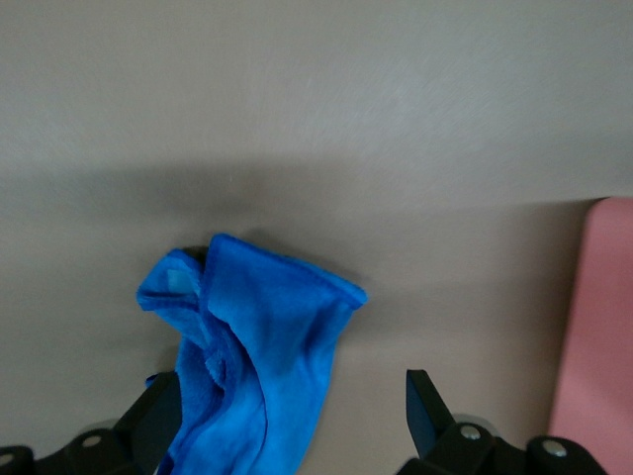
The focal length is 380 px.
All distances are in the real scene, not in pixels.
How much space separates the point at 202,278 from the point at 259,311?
0.034 meters

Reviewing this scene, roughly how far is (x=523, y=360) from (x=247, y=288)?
0.575ft

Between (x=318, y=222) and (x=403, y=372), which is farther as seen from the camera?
(x=403, y=372)

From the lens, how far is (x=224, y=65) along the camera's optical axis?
7.65 inches

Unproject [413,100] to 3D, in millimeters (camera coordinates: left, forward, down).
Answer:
(-50, 201, -73)

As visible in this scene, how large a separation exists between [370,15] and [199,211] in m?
0.135

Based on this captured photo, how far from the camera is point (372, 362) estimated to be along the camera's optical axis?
0.767 ft

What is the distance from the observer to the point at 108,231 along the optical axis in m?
0.211

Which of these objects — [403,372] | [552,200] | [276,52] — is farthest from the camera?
[403,372]

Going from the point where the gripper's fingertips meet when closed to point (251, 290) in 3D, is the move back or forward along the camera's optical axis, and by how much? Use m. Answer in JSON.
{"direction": "forward", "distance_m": 0.035}

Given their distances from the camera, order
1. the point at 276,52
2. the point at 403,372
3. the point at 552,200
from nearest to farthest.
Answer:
the point at 276,52
the point at 552,200
the point at 403,372

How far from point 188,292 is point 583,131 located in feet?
0.762

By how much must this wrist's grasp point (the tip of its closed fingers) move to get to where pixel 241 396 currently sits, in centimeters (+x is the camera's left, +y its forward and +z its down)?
(3.0, 3.6, 2.3)

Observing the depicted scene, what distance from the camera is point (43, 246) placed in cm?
21.2

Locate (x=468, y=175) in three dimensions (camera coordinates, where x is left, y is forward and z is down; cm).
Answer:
(-8.2, 21.0, -3.5)

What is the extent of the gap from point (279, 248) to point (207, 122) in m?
0.078

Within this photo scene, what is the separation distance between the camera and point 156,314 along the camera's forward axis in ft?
0.683

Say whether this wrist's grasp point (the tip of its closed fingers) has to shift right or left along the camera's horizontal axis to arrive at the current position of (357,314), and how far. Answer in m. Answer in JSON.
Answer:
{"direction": "right", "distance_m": 0.034}

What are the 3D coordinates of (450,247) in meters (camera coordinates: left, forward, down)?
(-0.075, 0.219, 0.005)

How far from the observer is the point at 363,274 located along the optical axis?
0.725 feet

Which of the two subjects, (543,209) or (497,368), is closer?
(543,209)

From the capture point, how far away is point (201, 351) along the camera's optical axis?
20.6 centimetres

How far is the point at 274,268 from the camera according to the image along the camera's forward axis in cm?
20.1

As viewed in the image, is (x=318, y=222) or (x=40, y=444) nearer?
(x=318, y=222)

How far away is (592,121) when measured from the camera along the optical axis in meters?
0.205

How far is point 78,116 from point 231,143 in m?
0.080

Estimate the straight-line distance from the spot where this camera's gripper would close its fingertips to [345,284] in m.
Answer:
0.063
